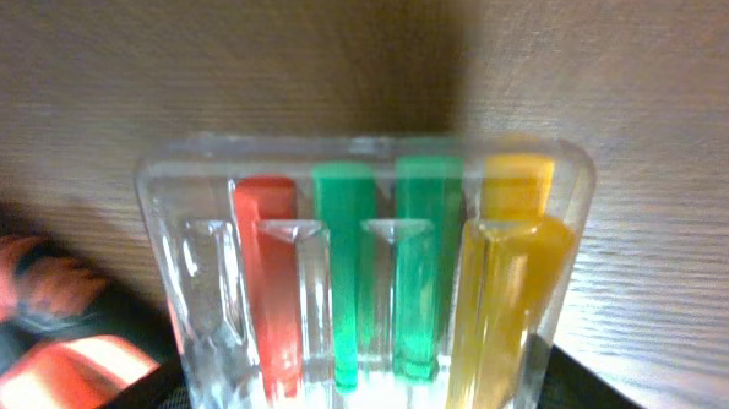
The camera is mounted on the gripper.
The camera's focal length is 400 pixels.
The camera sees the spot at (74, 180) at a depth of 10.7 cm.
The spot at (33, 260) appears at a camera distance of 10.7 cm.
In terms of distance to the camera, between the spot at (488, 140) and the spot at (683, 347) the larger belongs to the spot at (683, 347).
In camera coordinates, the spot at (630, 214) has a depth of 10.6 cm.
